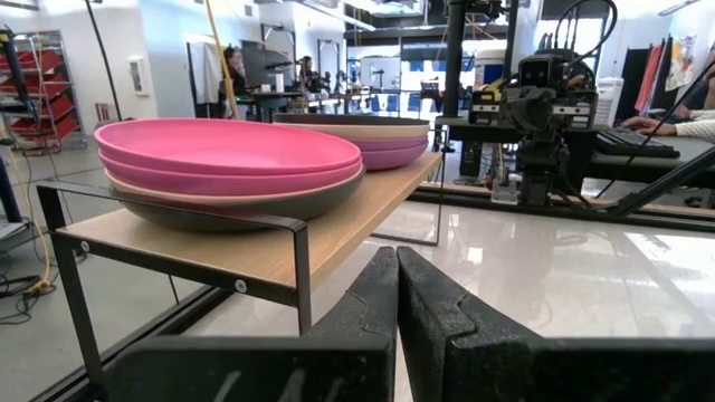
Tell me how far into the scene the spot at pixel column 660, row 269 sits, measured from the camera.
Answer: about 50.9 centimetres
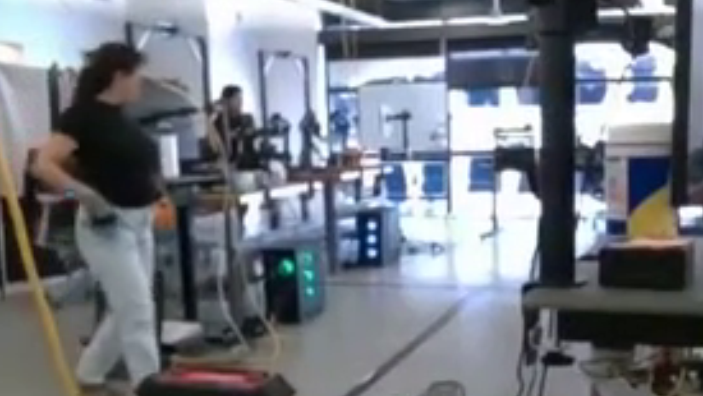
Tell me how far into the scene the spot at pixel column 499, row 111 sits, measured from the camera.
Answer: about 531.0 centimetres
